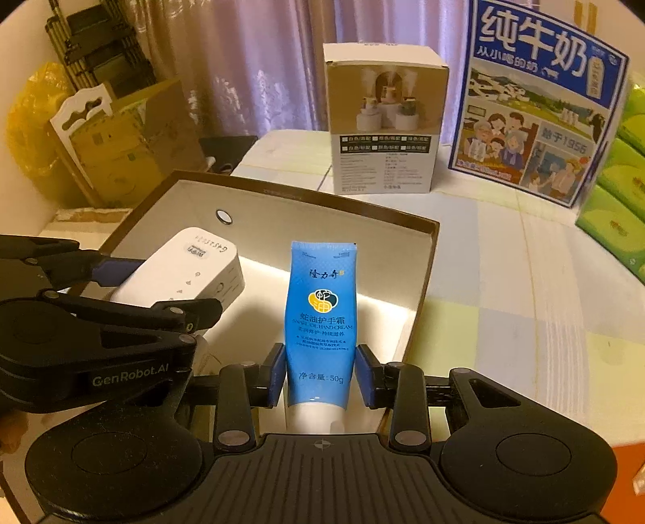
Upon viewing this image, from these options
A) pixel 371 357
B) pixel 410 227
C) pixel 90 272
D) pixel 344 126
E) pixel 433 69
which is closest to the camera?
pixel 371 357

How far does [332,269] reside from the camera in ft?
0.593

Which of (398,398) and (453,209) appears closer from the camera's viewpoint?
(398,398)

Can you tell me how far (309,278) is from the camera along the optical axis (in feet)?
0.578

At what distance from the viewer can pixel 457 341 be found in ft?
0.866

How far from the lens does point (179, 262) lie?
0.184 metres

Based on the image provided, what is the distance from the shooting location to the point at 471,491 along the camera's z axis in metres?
0.039

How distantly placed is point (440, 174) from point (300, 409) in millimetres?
403

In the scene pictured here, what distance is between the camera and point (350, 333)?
6.00 inches

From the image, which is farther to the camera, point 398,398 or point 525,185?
point 525,185

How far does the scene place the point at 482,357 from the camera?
25.1 cm

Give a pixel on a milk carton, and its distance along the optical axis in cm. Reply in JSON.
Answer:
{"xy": [536, 113], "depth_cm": 28.0}

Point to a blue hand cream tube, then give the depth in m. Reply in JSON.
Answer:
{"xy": [321, 319], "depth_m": 0.157}

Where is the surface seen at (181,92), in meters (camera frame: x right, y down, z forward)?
(-0.483, -0.645, 0.813)

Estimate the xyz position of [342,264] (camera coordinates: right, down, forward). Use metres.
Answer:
(0.013, -0.009, 0.184)

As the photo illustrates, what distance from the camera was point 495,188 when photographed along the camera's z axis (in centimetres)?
38.9

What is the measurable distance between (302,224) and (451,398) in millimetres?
196

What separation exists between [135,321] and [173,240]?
0.344ft

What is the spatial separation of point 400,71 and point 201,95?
1472 millimetres
